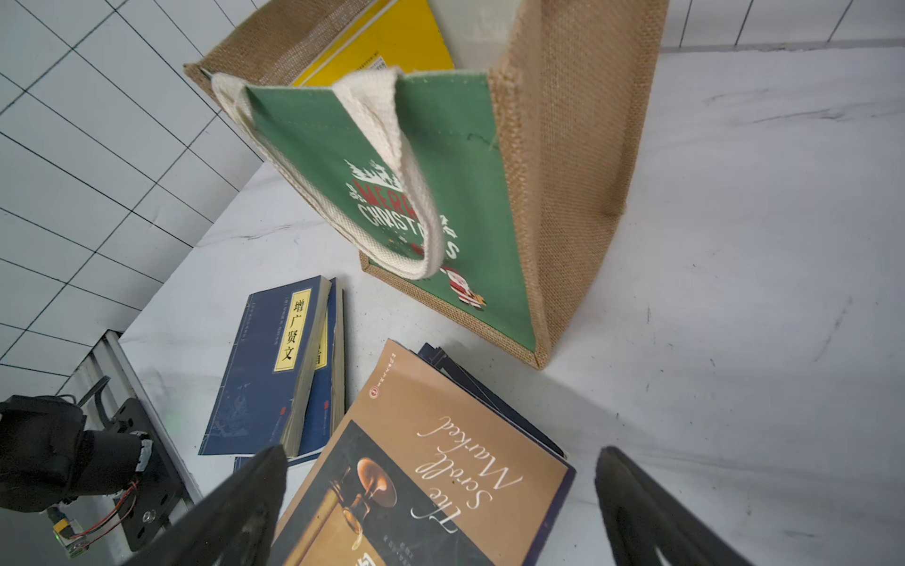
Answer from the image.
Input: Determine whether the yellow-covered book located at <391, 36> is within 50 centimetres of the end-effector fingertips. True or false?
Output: True.
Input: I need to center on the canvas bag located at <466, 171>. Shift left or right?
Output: Right.
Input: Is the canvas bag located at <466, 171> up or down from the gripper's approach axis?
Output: Up.
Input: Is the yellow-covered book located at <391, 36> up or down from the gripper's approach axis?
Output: Up.
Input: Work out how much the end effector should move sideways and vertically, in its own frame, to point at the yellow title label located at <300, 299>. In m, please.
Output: Left: 0.173 metres / down: 0.101 metres.
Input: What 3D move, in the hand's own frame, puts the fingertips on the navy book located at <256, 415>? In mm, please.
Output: Left: 194 millimetres / down: 175 millimetres / forward: 173 millimetres.
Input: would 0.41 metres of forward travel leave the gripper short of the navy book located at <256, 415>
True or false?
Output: False.
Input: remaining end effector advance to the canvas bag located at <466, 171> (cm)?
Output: Approx. 9.2 centimetres.
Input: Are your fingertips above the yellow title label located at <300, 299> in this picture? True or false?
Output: False.
